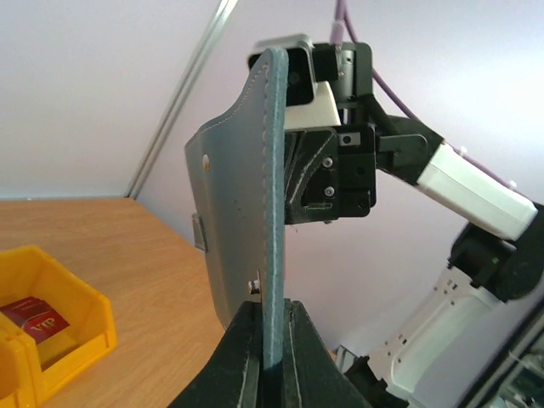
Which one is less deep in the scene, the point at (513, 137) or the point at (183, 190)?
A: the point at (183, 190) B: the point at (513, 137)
B
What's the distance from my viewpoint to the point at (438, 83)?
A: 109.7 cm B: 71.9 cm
B
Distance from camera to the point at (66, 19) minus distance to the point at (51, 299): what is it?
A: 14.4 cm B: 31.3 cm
A
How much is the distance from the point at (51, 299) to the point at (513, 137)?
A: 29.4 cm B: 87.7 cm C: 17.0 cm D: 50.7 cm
B
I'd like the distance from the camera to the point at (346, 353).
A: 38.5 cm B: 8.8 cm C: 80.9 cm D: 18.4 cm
C
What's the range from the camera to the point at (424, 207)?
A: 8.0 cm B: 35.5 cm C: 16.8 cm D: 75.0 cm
D
